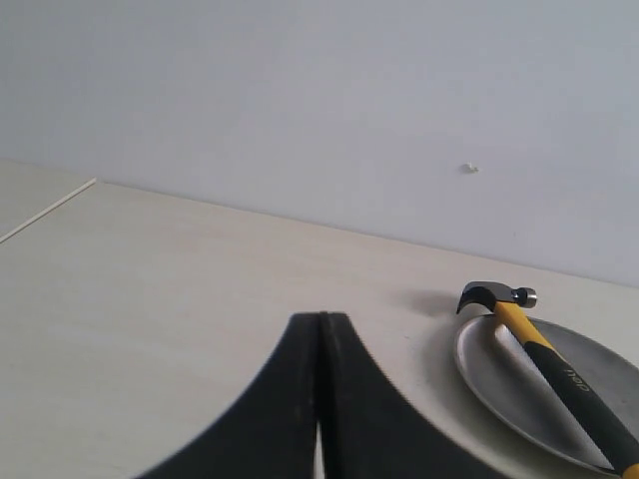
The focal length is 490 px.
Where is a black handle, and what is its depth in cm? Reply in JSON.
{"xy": [604, 428], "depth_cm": 36.1}
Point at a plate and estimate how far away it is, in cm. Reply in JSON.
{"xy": [497, 371], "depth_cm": 47.0}
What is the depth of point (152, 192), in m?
0.724
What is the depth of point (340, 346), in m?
0.097
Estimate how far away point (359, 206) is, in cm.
69.8
